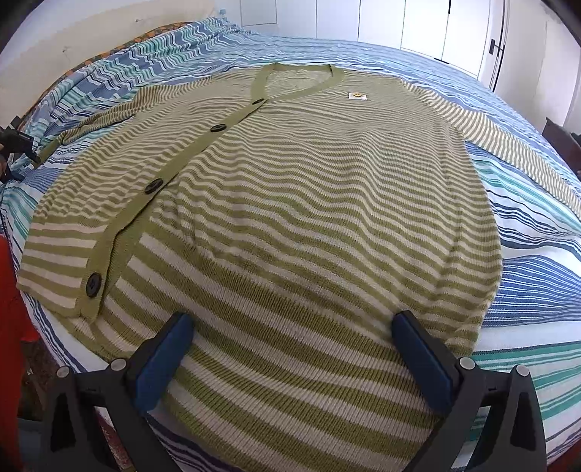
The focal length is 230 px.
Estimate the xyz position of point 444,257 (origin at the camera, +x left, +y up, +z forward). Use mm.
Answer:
(-82, -11, 105)

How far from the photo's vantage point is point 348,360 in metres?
0.084

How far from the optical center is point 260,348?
0.088 m

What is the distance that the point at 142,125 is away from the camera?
0.242 meters

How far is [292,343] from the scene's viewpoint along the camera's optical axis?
0.291 ft

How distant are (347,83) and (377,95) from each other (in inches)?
2.73

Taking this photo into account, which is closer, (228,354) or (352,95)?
(228,354)

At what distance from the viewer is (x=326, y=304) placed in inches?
3.72

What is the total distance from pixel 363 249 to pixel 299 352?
0.179 ft

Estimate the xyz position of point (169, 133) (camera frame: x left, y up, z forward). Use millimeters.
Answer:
(128, 110, 208)

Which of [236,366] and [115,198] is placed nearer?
[236,366]

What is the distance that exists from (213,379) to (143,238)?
0.087m

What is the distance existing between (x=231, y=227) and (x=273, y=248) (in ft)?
0.084

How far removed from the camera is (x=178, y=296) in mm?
101

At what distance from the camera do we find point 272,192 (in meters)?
0.128

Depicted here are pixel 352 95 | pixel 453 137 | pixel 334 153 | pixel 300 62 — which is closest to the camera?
pixel 334 153

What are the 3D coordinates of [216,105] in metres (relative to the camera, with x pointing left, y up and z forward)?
(0.093, 0.167, 0.253)

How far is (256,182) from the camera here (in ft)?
0.439

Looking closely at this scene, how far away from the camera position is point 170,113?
260 mm

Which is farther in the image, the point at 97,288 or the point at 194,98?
the point at 194,98

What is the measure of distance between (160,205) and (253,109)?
0.534ft

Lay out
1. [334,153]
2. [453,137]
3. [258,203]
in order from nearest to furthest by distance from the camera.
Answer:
1. [258,203]
2. [334,153]
3. [453,137]

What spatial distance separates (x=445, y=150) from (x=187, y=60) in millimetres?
1010
